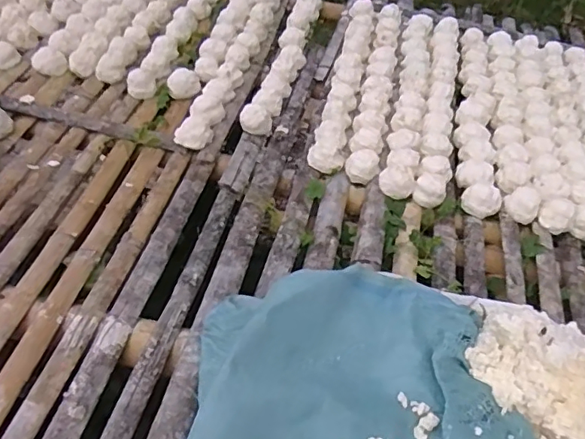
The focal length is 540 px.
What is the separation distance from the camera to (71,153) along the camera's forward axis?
44.09 inches

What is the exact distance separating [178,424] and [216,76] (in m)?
0.827

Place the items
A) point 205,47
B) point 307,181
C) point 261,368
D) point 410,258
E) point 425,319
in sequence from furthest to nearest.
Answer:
point 205,47
point 307,181
point 410,258
point 425,319
point 261,368

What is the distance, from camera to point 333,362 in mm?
783

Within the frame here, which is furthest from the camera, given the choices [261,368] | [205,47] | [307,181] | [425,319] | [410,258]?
[205,47]

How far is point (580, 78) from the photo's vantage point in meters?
1.433

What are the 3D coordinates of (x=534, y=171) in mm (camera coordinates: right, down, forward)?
(511, -102, 1145)

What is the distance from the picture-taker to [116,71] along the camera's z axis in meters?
1.305

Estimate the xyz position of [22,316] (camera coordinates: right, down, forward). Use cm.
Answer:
(-42.1, 15.1, 84.9)

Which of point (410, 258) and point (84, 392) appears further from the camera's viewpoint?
point (410, 258)

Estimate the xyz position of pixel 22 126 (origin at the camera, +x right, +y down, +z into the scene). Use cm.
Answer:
(-57.5, -19.8, 115.9)

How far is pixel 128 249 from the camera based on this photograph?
3.154 ft

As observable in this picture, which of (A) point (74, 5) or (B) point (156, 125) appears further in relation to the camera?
(A) point (74, 5)

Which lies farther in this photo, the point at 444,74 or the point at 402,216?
the point at 444,74

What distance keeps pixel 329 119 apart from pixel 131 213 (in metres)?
0.466

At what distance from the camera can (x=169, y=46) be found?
1.361 m

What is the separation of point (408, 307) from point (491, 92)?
71.9 cm

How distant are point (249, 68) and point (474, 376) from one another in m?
0.920

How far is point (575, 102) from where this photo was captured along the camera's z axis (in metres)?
1.339

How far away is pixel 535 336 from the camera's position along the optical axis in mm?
823

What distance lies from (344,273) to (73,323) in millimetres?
429

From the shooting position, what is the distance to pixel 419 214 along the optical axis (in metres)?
1.070

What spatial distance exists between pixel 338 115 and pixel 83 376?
0.757 meters
